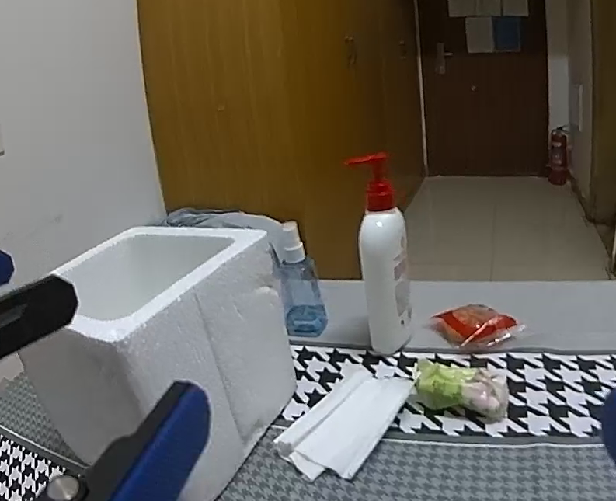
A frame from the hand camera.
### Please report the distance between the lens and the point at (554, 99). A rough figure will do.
By my estimate, the point at (554, 99) is 3.3 meters from the camera.

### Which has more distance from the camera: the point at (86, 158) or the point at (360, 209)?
From the camera's viewpoint, the farther of the point at (360, 209) and the point at (86, 158) is the point at (360, 209).

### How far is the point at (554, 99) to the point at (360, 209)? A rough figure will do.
The Euclidean distance from the point at (554, 99) to the point at (360, 209) measures 2.2 meters.

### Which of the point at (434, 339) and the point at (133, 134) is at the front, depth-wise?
From the camera's viewpoint, the closer of the point at (434, 339) and the point at (133, 134) is the point at (434, 339).

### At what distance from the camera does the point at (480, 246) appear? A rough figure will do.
The estimated depth of the point at (480, 246) from the camera is 2.5 meters.

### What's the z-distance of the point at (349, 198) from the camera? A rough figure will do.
The picture puts the point at (349, 198) at a depth of 2.1 meters.

